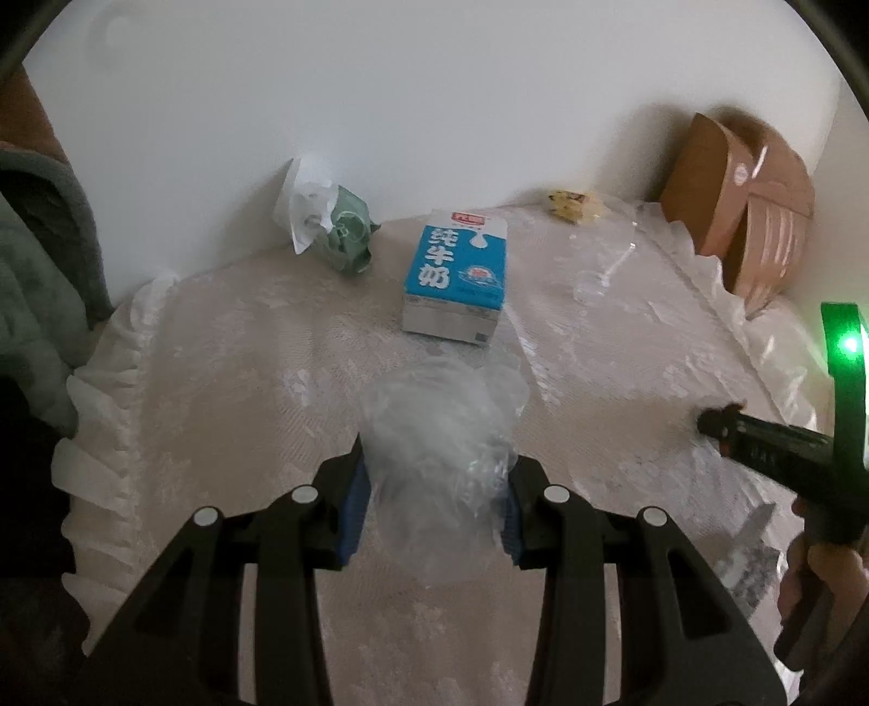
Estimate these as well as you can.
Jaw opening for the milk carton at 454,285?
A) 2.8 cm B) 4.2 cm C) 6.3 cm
C
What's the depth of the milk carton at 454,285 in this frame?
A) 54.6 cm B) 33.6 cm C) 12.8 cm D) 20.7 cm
D
